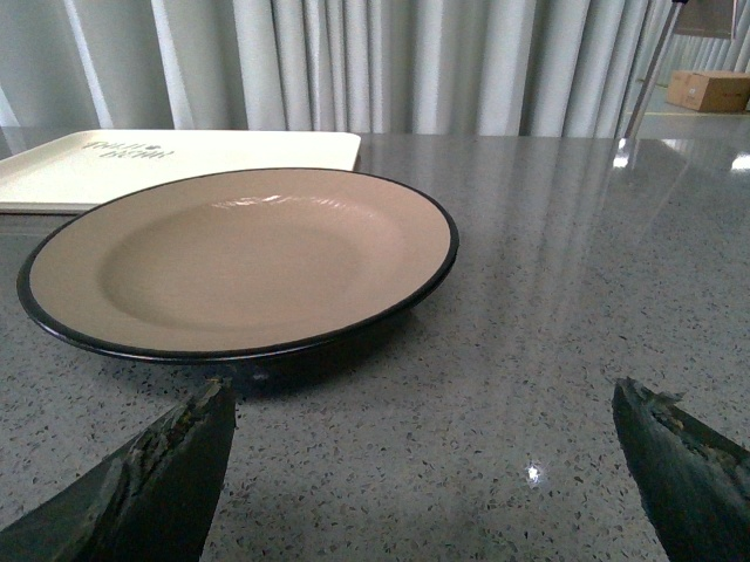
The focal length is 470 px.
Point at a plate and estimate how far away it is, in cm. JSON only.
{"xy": [246, 264], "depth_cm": 29.4}
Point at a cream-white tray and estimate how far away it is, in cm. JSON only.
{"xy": [76, 172], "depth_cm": 51.0}
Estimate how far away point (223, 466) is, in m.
0.094
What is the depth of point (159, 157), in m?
0.557
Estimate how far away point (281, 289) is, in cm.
27.5
